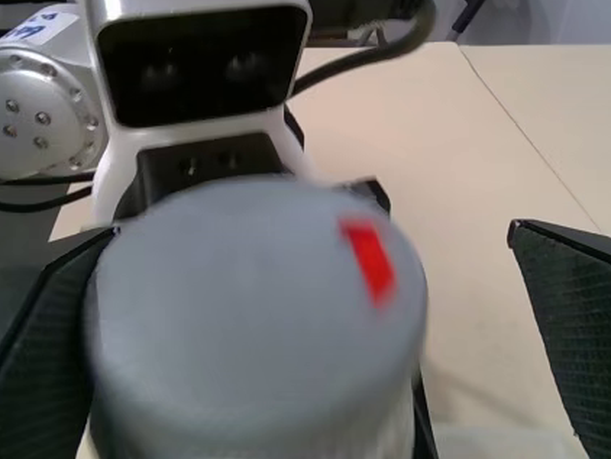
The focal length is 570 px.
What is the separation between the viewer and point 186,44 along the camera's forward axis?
0.348 ft

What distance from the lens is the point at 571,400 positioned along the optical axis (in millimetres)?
88

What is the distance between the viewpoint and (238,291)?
7.8 cm

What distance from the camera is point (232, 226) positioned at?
0.280ft

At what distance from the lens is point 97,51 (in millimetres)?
104

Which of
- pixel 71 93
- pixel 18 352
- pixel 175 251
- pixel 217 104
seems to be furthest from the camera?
pixel 71 93

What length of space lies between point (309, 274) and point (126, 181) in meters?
0.082

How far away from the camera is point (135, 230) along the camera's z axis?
8.7 cm

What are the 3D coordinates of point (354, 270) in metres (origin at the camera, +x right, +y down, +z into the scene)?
(0.007, 0.005, 0.080)

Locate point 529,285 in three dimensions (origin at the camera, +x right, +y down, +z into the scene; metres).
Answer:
(0.039, 0.010, 0.102)

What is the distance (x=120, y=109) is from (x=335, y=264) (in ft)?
0.232

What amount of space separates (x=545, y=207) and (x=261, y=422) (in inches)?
17.24

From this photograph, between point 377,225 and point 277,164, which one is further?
point 277,164

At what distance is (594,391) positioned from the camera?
0.082m

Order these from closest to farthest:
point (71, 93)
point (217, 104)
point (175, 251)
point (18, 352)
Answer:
point (18, 352) < point (175, 251) < point (217, 104) < point (71, 93)

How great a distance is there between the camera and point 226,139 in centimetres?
14.0

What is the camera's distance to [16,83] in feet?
0.663

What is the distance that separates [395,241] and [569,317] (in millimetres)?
29

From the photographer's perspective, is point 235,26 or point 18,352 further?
point 235,26

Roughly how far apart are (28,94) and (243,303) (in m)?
0.171

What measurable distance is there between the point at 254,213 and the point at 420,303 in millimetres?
27

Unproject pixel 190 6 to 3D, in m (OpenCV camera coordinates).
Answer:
(-0.020, -0.039, 0.098)
